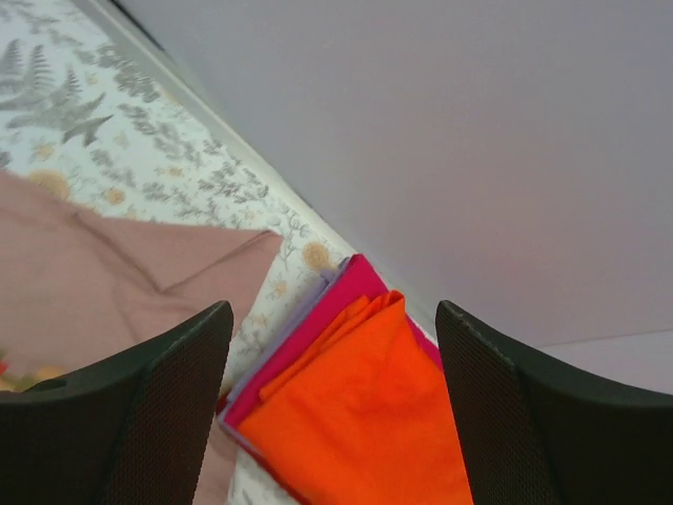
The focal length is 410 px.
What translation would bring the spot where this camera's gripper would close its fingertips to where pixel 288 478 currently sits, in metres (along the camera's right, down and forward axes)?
(-0.038, 0.159, 0.182)

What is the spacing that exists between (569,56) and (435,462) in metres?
0.364

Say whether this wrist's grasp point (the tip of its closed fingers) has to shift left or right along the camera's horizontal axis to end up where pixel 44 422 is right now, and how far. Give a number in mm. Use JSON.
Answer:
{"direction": "left", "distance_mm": 38}

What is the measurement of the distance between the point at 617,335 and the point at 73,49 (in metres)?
0.676

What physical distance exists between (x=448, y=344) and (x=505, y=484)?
0.050 meters

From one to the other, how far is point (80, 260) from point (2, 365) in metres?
0.105

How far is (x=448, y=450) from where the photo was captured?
0.406 m

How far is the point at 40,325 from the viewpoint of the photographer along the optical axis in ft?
1.162

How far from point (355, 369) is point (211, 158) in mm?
295

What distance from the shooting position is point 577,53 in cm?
29.9

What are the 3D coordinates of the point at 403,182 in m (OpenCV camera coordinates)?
(0.075, -0.084, 0.465)

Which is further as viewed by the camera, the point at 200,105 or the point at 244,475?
the point at 200,105

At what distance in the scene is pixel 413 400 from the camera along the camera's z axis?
0.410 meters

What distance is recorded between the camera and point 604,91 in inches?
12.05

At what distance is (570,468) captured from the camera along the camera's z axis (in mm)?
64

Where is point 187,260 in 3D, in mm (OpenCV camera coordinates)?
(-158, 3, 437)

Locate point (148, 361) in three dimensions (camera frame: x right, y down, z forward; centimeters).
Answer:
(-4.1, 2.3, 8.9)

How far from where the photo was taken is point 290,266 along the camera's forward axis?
0.499 meters

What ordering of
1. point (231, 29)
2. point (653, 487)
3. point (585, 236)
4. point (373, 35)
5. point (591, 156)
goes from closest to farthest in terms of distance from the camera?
1. point (653, 487)
2. point (591, 156)
3. point (373, 35)
4. point (585, 236)
5. point (231, 29)

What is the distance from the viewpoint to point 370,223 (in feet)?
1.769

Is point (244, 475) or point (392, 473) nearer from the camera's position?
point (392, 473)

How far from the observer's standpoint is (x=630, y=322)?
0.438m

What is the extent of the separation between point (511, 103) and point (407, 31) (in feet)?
0.353

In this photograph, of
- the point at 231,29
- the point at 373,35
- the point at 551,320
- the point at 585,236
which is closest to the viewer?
the point at 373,35

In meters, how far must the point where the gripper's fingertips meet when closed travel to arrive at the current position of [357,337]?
0.248

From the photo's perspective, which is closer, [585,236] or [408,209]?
[585,236]

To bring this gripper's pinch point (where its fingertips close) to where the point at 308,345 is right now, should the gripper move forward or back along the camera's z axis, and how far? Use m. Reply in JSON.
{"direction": "forward", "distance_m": 0.248}
